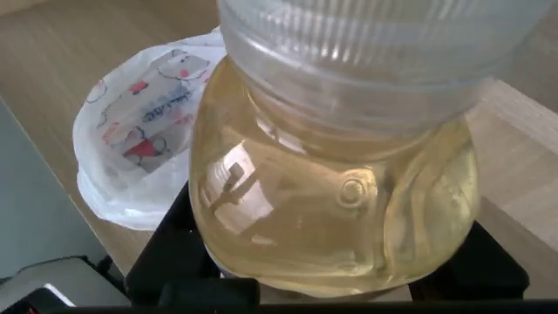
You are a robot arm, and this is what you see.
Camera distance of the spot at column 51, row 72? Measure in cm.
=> 46.3 centimetres
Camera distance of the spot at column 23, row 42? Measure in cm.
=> 48.8 centimetres
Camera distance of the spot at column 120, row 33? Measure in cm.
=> 52.7 centimetres
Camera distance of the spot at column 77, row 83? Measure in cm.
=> 45.8 centimetres
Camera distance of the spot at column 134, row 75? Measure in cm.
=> 44.3 centimetres
